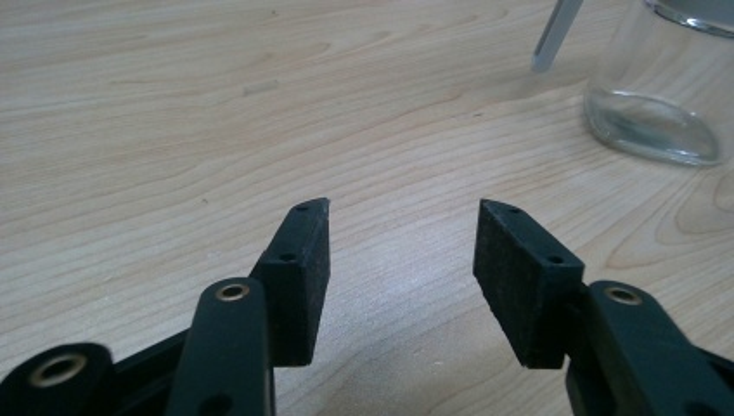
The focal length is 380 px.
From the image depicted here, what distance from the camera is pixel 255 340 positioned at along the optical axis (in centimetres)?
5.9

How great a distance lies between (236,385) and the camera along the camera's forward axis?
0.05 m

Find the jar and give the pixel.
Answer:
[658, 96]

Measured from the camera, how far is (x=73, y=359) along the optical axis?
0.189 ft

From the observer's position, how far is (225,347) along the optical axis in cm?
5.7

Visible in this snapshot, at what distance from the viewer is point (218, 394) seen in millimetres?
50

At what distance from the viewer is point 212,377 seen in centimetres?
5.2

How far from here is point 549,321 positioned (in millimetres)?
77
